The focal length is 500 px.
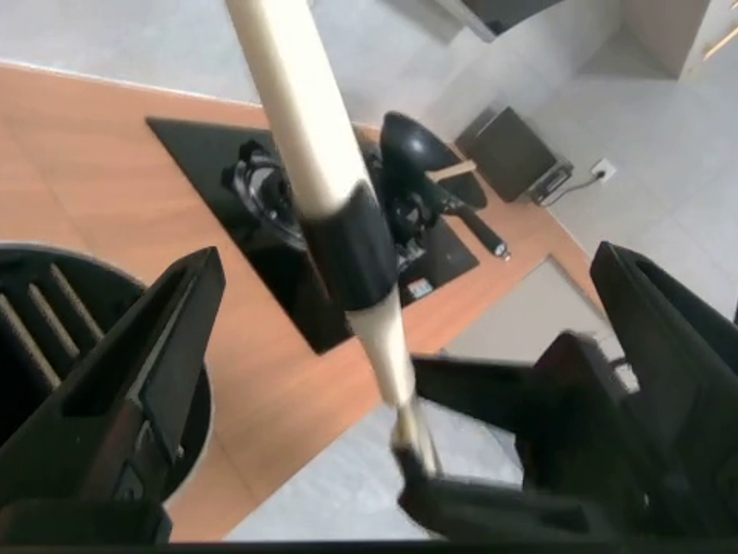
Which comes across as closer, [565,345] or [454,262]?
[565,345]

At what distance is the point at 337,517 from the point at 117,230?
1250mm

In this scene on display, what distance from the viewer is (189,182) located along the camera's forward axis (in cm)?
66.8

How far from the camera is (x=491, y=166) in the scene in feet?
5.642

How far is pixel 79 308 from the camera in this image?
8.35 inches

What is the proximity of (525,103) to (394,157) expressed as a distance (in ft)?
3.704

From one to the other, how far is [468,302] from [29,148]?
2.551 ft

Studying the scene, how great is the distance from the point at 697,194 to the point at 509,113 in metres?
0.748

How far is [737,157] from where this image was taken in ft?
5.535

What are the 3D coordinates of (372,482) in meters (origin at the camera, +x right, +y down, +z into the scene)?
(0.012, 0.696, 1.675)

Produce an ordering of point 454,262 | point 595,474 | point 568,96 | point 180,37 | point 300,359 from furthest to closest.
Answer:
point 568,96 > point 454,262 > point 180,37 > point 300,359 > point 595,474

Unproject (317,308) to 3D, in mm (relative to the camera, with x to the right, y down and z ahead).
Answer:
(-71, 44, 683)

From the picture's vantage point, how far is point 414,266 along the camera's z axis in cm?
94.4

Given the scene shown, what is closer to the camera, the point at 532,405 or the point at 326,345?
the point at 532,405

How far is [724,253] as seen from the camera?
1749 mm

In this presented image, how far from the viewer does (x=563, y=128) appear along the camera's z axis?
1933 millimetres

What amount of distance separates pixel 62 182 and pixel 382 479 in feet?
4.888

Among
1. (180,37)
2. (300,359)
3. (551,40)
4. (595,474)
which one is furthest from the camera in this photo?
(551,40)

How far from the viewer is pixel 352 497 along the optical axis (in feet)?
5.173

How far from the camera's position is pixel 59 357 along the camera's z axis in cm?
19.5

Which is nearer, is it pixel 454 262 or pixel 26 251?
pixel 26 251

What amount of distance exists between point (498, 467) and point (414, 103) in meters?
1.627

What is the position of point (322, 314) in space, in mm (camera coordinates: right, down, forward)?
(-64, 52, 681)
